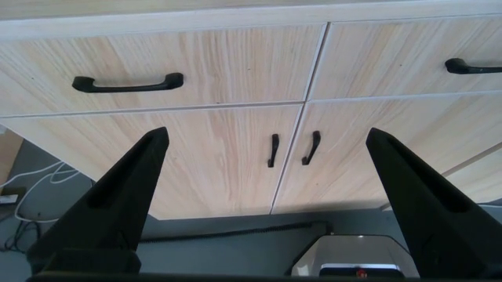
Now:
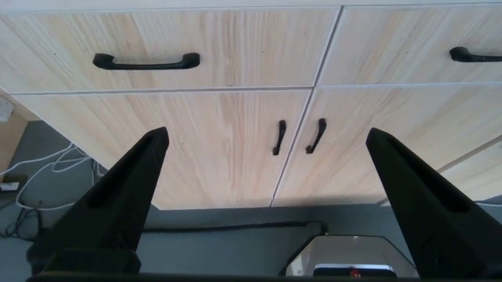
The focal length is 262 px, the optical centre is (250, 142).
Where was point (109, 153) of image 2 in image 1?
[100, 168]
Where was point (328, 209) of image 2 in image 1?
[329, 215]
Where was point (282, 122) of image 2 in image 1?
[275, 136]
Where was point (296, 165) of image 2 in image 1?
[293, 175]
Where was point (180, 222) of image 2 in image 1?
[180, 231]
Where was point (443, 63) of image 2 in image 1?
[439, 74]
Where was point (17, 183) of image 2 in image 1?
[16, 196]
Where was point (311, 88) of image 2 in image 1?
[302, 103]
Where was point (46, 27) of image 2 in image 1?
[20, 53]
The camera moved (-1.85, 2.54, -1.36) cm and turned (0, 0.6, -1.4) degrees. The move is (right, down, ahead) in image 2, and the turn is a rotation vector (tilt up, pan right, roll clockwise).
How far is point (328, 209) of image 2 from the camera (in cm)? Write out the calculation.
Same point in image 1: (329, 215)
Lens distortion: small
Corrected for the turn = (329, 215) rotated by (0, -0.6, 1.4) degrees = (324, 217)
Shift in y = 217 - 209 = 8 px, too small to triangulate
Depth: about 106.1 cm
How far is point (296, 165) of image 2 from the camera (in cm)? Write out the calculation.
Same point in image 1: (293, 175)
Lens distortion: small
Corrected for the turn = (293, 175) rotated by (0, -0.6, 1.4) degrees = (289, 176)
Shift in y = 176 - 165 = 11 px
Pixels from centre = 176 - 142 = 34 px
Depth = (focal length * move down - pixels from centre * move ahead) / shift = (262 * 2.54 - 34 * (-1.36)) / 11 = (665.48 - (-46.24)) / 11 = 711.72 / 11 = 64.7 cm
